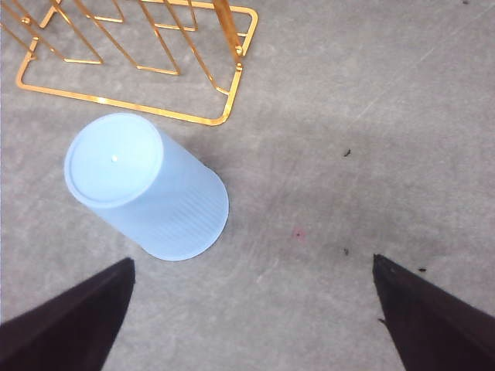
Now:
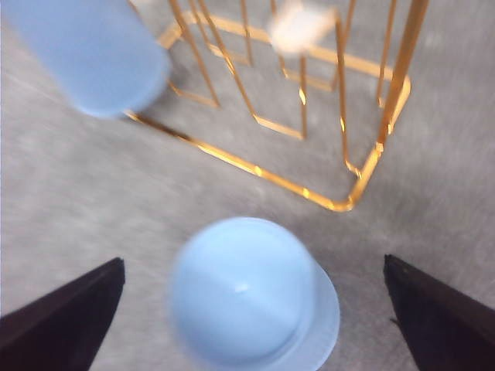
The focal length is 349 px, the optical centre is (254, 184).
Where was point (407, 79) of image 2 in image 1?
[254, 10]
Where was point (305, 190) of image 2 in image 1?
[188, 115]
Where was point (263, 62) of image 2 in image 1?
[136, 18]
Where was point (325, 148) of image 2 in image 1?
[199, 80]
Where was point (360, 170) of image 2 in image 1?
[228, 90]
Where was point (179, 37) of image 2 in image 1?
[55, 9]
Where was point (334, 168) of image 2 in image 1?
[208, 93]
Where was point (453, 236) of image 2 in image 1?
[300, 123]
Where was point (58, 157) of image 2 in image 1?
out of view
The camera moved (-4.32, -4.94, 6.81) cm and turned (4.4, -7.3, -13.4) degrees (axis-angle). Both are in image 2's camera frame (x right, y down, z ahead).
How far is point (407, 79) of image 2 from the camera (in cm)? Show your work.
Same point in image 1: (254, 10)
Lens distortion: small
Corrected for the turn = (254, 10) rotated by (-4.4, 7.3, 13.4) degrees = (334, 49)
Shift in x = 334 − 407 = -73 px
Pixels from centre = 334 − 254 = 80 px
Depth = (focal length × move right − pixels from centre × move ahead) ÷ shift = (349 × (-4.32) − 80 × 6.81) ÷ (-73) = (-1507.68 − 544.8) ÷ (-73) = -2052.48 ÷ (-73) = 28.1 cm
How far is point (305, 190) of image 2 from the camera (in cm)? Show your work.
Same point in image 1: (188, 115)
Lens distortion: small
Corrected for the turn = (188, 115) rotated by (-4.4, 7.3, 13.4) degrees = (248, 135)
Shift in x = 248 − 305 = -57 px
Pixels from centre = 248 − 254 = -6 px
Depth = (focal length × move right − pixels from centre × move ahead) ÷ shift = (349 × (-4.32) − (-6) × 6.81) ÷ (-57) = (-1507.68 − (-40.86)) ÷ (-57) = -1466.82 ÷ (-57) = 25.7 cm
